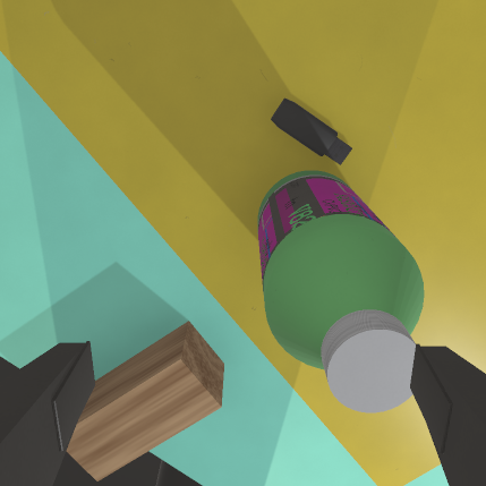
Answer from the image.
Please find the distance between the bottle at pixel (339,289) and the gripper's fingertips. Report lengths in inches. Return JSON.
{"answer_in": 2.2}
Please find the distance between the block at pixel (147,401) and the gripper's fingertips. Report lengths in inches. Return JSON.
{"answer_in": 7.4}
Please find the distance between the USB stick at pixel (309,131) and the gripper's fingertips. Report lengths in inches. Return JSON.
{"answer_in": 7.2}
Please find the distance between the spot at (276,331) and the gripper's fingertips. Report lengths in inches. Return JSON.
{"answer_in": 2.9}
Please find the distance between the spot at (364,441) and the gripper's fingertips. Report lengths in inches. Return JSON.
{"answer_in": 10.8}
